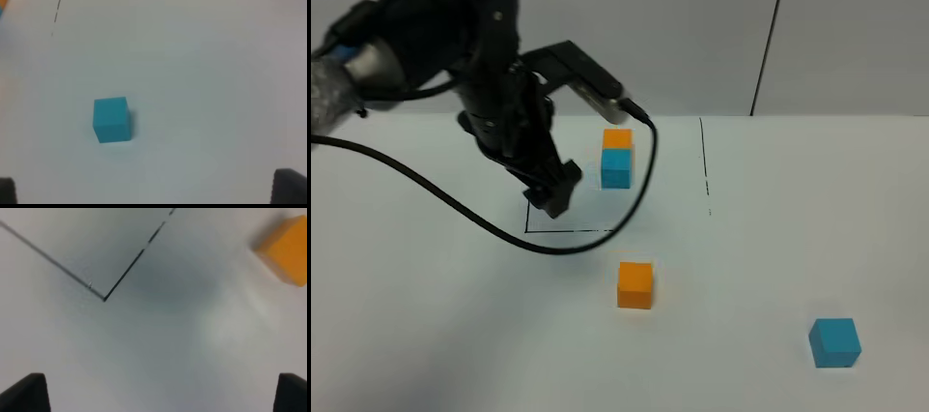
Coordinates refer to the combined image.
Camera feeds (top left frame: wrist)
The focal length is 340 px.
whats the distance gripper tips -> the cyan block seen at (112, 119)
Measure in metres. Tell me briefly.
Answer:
About 0.273 m straight-line.
